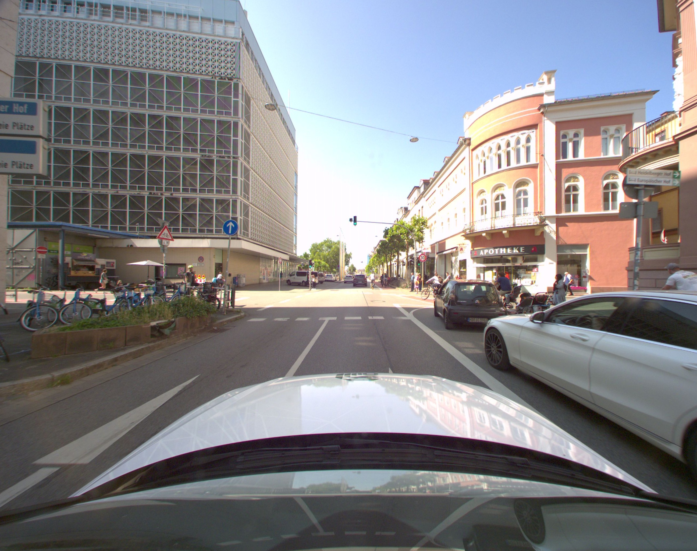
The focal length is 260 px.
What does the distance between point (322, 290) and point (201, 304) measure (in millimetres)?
18748

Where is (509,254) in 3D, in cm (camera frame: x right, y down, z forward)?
(1239, -148, 2067)

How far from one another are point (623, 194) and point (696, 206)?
545cm

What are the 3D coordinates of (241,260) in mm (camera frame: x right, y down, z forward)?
(-13128, -1618, 30467)

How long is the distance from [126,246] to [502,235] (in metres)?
33.3

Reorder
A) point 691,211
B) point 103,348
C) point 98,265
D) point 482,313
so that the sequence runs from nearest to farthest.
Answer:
point 103,348, point 482,313, point 691,211, point 98,265

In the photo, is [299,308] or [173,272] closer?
[299,308]

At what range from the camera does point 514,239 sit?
2022 cm

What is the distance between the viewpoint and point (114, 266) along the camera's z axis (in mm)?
23278

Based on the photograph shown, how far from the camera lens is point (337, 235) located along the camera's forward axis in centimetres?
5218

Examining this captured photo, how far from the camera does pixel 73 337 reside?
4.78 m

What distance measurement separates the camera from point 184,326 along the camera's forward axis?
658cm

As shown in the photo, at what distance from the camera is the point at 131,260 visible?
81.1 ft

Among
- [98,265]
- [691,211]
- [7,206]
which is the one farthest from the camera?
[98,265]

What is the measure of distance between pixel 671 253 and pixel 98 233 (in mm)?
35485

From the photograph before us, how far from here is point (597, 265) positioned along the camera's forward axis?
18741 mm

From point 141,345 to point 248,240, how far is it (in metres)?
26.7

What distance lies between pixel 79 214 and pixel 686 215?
42.2 metres

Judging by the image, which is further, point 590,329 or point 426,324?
point 426,324

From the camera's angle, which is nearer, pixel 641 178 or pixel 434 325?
pixel 641 178

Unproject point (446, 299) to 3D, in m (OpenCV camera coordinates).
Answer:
(2.75, 0.74, 7.71)

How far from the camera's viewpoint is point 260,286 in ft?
99.6

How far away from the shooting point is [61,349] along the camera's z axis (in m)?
4.70
